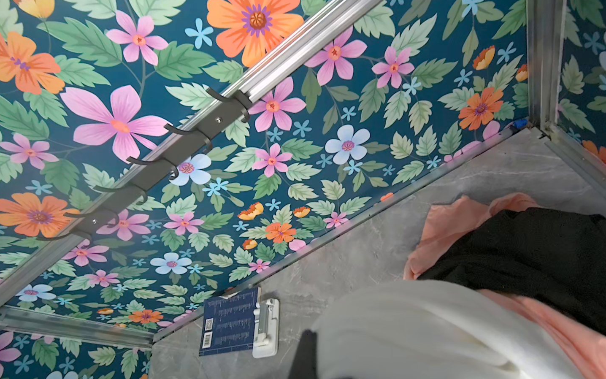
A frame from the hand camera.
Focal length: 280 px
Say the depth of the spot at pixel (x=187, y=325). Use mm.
841 millimetres
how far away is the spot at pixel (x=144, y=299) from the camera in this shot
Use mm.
792 millimetres
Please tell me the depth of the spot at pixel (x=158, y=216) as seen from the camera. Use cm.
59.1 centimetres
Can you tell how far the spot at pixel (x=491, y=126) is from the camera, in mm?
565 millimetres
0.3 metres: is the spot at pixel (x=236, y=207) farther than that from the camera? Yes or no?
Yes
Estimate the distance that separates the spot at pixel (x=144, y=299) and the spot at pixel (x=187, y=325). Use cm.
13.9 centimetres
